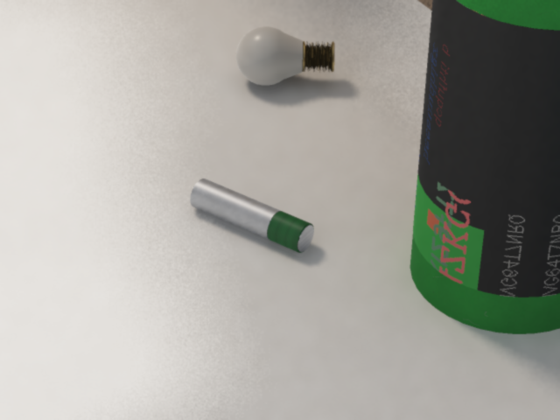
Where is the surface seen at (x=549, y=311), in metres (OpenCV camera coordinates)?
(0.084, 0.032, 0.552)

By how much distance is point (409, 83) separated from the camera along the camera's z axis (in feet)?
2.205

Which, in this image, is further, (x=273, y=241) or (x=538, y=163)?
(x=273, y=241)

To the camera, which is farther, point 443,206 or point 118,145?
point 118,145

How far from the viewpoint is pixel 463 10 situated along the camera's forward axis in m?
0.500

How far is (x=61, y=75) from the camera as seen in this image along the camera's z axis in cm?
67.1

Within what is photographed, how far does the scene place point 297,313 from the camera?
1.841 ft

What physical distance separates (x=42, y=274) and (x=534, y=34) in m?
0.183

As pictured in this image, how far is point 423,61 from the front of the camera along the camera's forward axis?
0.685 meters

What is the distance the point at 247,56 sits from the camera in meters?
0.656

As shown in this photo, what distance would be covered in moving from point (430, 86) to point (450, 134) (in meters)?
0.016

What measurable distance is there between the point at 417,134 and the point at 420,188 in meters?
0.093

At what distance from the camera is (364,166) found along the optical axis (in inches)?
24.69

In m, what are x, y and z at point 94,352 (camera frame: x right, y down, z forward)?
(-0.057, 0.044, 0.544)

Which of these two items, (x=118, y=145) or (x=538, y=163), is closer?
(x=538, y=163)

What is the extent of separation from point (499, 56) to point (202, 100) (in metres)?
0.184

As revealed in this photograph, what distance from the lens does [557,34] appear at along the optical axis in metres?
0.491
